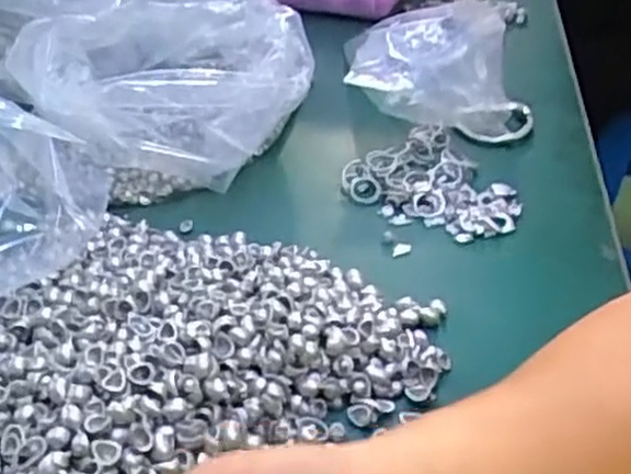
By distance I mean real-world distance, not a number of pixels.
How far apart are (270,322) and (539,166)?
0.259m

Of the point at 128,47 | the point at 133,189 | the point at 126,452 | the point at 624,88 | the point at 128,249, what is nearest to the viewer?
the point at 126,452

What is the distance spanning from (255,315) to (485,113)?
276 mm

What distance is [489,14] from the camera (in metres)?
0.625

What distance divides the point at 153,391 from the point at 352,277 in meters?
0.154

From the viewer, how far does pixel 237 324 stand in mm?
395

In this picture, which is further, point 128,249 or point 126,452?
point 128,249

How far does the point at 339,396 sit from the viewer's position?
1.285 feet

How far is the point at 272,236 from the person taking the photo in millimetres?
490

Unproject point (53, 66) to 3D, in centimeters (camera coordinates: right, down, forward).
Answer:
(-17.8, -11.6, 51.6)

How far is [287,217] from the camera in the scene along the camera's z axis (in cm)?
51.0

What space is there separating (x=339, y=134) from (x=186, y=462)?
1.090 feet

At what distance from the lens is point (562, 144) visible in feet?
1.920

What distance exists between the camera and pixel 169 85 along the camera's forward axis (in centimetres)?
49.0

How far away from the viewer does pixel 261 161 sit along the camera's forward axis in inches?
22.35

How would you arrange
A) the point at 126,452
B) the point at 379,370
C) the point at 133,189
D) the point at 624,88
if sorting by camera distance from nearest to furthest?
the point at 126,452 → the point at 379,370 → the point at 133,189 → the point at 624,88

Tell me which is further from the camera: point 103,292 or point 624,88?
point 624,88

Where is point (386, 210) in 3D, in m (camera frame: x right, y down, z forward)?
(0.046, -0.018, 0.521)

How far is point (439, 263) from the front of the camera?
48.2 centimetres

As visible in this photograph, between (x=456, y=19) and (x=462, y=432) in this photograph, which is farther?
(x=456, y=19)

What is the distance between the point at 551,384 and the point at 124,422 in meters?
0.175

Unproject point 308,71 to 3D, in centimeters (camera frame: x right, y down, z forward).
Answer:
(-0.5, -11.8, 55.5)

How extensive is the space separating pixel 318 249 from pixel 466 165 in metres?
0.134
